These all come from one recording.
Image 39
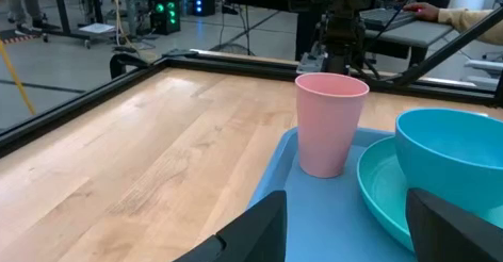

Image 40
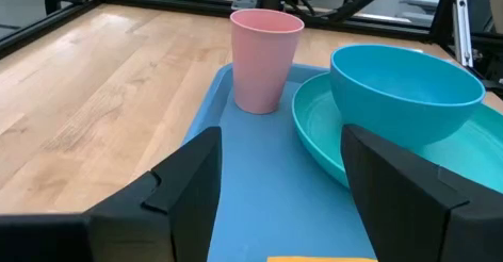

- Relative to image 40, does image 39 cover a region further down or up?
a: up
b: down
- a
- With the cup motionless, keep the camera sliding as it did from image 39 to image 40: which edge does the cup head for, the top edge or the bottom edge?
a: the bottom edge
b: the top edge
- b
